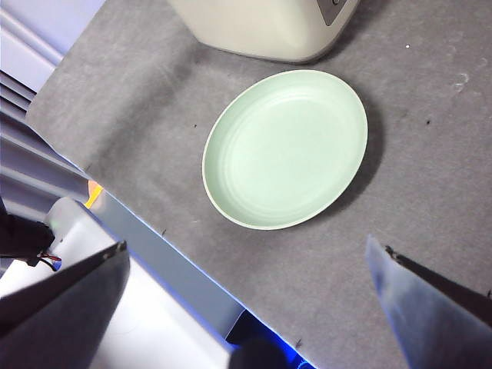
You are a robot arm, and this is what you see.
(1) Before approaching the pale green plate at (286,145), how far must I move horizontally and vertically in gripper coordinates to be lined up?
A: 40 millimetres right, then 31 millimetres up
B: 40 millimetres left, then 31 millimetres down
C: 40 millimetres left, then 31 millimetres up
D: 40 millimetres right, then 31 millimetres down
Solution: D
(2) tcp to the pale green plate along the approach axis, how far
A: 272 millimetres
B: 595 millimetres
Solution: A
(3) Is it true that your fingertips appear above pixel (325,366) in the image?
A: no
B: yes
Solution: B
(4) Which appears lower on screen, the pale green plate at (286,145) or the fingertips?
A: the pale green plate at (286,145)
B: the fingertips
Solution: B
